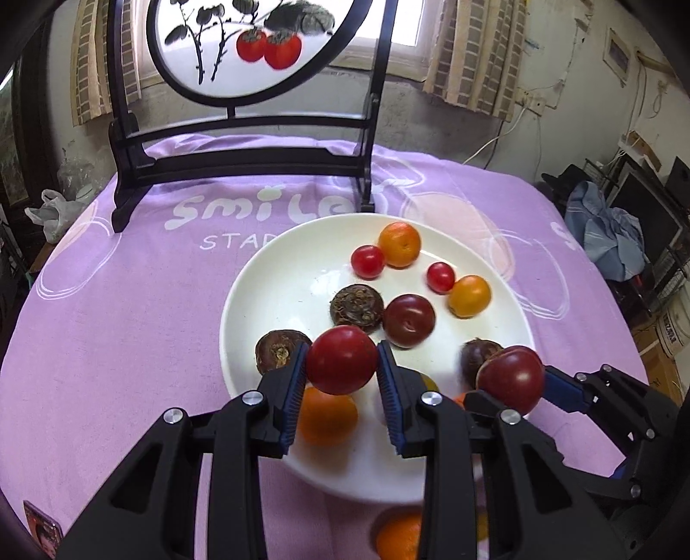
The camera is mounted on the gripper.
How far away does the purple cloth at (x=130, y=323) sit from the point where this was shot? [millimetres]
186
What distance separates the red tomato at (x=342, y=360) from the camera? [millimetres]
104
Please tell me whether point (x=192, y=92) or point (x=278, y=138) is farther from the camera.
point (x=278, y=138)
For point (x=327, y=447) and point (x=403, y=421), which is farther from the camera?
point (x=327, y=447)
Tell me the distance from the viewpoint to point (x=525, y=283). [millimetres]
269
